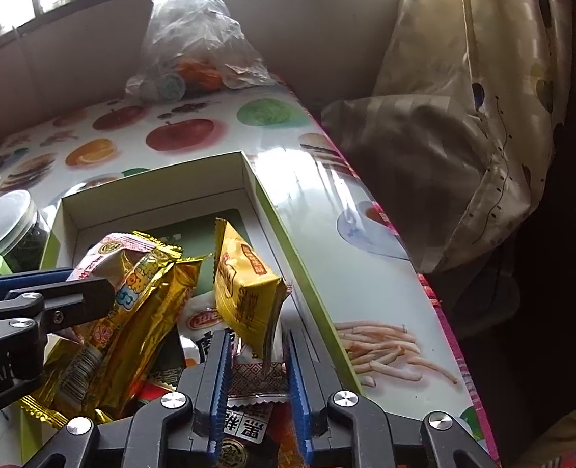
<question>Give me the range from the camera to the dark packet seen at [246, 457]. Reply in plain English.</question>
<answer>Approximately 94 millimetres.</answer>
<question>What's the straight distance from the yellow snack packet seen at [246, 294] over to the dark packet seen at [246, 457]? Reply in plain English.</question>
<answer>63 millimetres or so.</answer>
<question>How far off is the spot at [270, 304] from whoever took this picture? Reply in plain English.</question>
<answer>Roughly 112 millimetres.</answer>
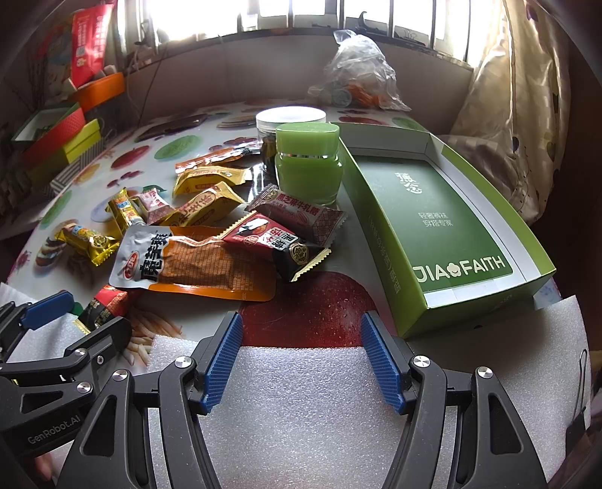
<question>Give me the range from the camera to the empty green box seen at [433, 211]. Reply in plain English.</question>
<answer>Approximately 186 millimetres.</answer>
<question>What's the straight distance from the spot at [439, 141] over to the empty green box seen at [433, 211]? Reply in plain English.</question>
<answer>128 millimetres or so.</answer>
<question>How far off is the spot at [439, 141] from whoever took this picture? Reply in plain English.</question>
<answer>Roughly 232 millimetres.</answer>
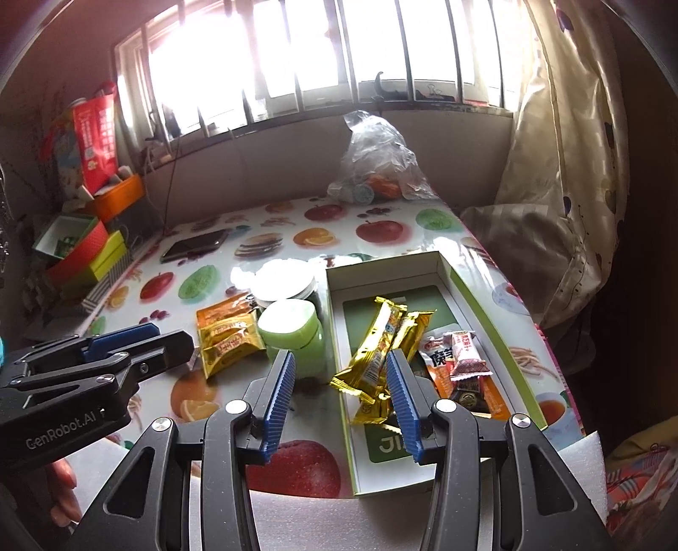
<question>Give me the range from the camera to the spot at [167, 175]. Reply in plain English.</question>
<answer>Approximately 601 millimetres.</answer>
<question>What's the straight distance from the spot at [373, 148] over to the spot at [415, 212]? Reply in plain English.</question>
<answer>152 millimetres or so.</answer>
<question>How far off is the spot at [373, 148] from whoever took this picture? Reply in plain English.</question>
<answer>Roughly 455 millimetres.</answer>
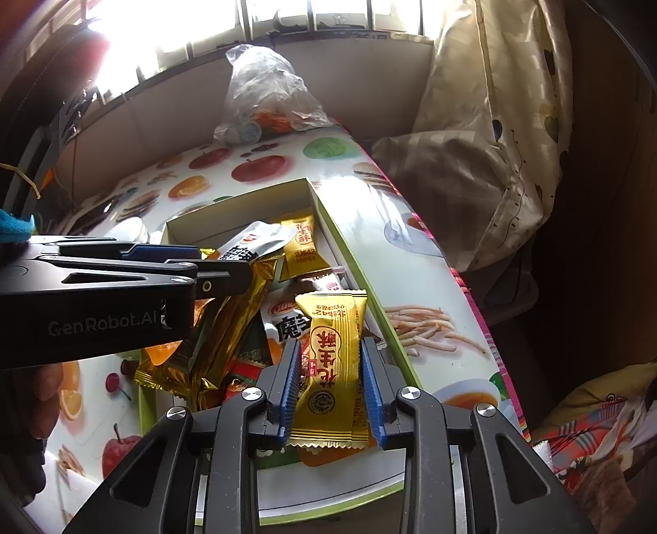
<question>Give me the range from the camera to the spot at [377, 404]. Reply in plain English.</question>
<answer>Approximately 74 millimetres.</answer>
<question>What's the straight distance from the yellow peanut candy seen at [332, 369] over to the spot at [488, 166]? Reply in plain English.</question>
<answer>512 millimetres or so.</answer>
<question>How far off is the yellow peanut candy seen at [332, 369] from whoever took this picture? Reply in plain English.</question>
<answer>Roughly 105 millimetres.</answer>
